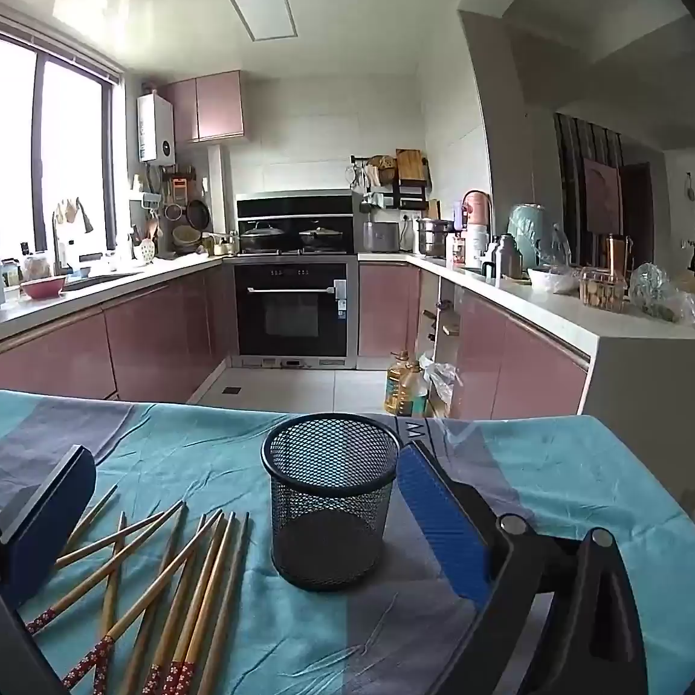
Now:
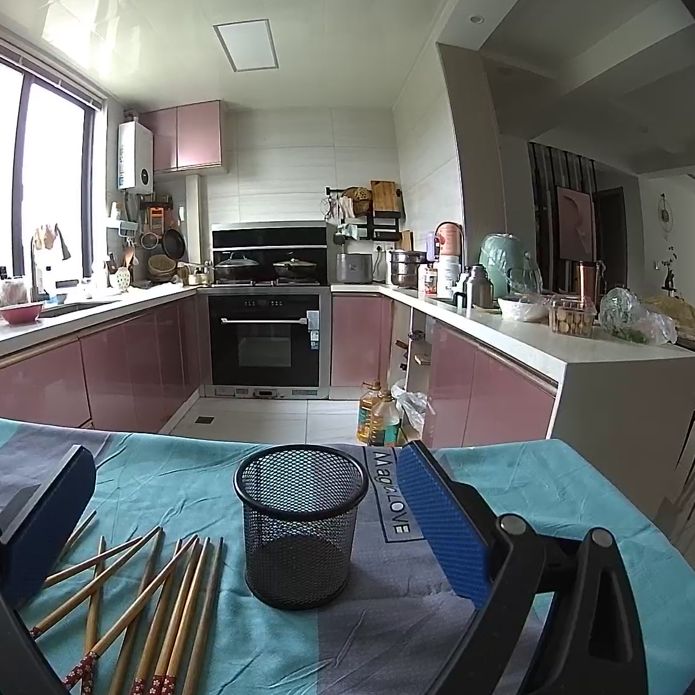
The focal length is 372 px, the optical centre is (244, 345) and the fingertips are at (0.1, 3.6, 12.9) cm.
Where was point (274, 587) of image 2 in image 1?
[301, 567]
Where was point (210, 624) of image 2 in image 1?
[233, 606]
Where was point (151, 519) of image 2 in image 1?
[175, 493]
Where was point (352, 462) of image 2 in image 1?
[386, 431]
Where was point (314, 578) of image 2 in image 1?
[344, 557]
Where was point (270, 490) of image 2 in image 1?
[299, 462]
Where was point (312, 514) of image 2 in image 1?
[342, 489]
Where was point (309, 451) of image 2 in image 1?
[341, 420]
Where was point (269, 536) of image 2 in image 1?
[297, 512]
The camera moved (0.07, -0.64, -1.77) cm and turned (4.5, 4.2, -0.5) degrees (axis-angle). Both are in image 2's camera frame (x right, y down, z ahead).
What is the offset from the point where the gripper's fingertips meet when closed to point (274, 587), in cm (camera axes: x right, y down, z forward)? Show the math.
Match in image 1: (301, 567)
Lens distortion: too large to triangulate
Depth by eye ≈ 21.7 cm
Right of the camera ≈ 2.1 cm
Down from the camera ≈ 16.8 cm
Offset = (right, down, depth) - fingertips = (2.1, 16.8, 21.7) - (0.1, 3.6, 12.9) = (2.0, 13.2, 8.8) cm
Is that point where the fingertips would close? no
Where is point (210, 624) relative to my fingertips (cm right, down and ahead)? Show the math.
Match in image 1: (233, 606)
Lens distortion: too large to triangulate
Depth by eye ≈ 20.1 cm
Right of the camera ≈ -2.3 cm
Down from the camera ≈ 19.1 cm
Offset = (right, down, depth) - fingertips = (-2.3, 19.1, 20.1) - (0.1, 3.6, 12.9) = (-2.4, 15.5, 7.2) cm
Is that point where the fingertips would close? no
